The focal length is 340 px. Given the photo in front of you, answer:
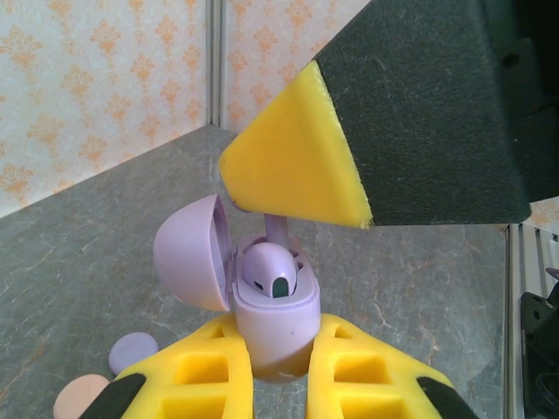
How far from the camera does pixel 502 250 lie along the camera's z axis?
1.952 ft

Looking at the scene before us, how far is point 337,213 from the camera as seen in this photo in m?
0.072

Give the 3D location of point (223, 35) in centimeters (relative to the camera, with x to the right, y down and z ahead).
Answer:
(-12.0, -40.5, 79.0)

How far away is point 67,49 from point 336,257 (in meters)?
0.540

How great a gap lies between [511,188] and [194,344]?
7.1cm

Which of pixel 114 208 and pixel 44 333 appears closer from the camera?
pixel 44 333

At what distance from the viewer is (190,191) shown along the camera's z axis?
633 mm

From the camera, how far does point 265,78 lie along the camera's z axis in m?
0.802

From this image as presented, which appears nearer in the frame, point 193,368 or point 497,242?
point 193,368

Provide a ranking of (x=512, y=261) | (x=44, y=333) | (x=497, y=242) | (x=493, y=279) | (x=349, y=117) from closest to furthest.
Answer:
(x=349, y=117)
(x=44, y=333)
(x=493, y=279)
(x=512, y=261)
(x=497, y=242)

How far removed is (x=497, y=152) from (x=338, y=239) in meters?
0.513

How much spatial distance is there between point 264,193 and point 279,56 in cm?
75.4

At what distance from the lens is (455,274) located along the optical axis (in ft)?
1.746

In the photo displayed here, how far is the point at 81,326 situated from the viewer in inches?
15.47

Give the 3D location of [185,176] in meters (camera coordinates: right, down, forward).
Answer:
(-0.175, -0.065, 0.670)

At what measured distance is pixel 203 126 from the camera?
86.8cm

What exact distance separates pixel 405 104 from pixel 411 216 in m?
0.022

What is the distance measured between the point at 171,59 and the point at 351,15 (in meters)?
0.381

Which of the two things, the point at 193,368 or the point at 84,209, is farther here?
the point at 84,209

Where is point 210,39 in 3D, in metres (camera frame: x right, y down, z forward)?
(-0.149, -0.396, 0.794)

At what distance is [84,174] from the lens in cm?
65.0

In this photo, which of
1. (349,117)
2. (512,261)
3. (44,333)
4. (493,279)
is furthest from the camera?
(512,261)

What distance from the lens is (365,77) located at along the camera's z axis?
0.062 m
